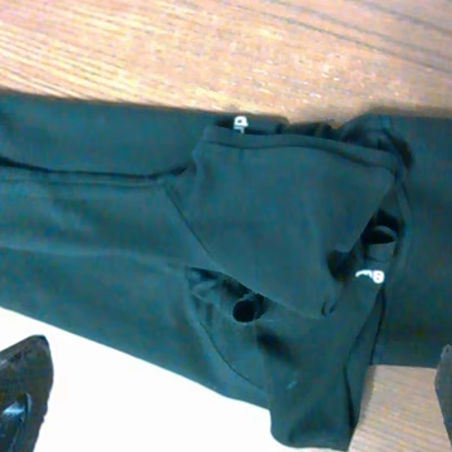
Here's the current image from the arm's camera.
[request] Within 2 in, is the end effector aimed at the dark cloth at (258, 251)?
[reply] no
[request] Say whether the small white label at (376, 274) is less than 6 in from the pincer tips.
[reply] no
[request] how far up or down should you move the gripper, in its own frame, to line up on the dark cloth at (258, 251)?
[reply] down by 2.6 in
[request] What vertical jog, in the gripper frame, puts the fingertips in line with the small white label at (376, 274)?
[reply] down by 3.1 in
